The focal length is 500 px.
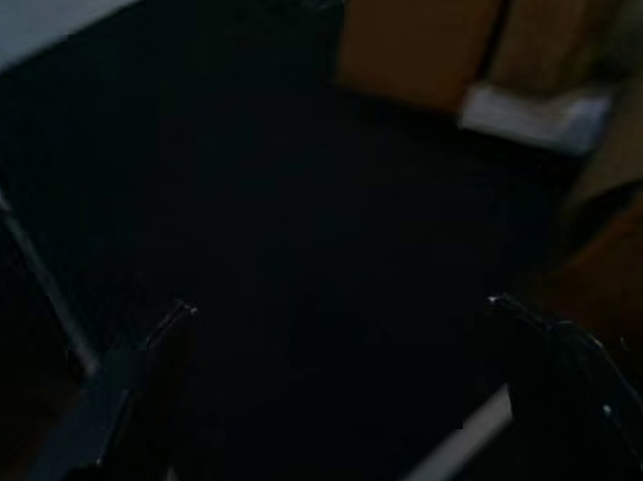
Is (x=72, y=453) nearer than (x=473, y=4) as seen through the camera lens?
Yes

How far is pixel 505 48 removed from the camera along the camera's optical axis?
0.90m

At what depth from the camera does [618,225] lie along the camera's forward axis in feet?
1.96

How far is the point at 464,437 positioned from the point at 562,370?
77.9cm

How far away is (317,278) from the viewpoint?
91.3 cm

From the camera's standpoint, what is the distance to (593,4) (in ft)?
2.71

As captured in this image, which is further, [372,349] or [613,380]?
[372,349]

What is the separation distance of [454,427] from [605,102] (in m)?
0.60

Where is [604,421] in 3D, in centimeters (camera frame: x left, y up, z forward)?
(-4.1, -2.7, 7.4)

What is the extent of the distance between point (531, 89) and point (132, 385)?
3.171ft

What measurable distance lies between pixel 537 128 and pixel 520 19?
189 millimetres

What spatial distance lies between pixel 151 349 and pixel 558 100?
38.51 inches

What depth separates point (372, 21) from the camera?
947mm

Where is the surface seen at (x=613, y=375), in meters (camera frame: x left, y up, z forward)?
(-0.045, -0.021, 0.077)

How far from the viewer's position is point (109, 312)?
89.0 centimetres

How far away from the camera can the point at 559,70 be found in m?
0.88

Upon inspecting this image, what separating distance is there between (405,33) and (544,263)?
1.590ft

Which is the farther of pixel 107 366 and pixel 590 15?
pixel 590 15

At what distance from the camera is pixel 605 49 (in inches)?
37.52

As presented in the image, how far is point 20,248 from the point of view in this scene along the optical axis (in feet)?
3.05

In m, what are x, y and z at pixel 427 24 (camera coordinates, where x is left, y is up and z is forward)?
(-0.189, 0.386, 0.914)
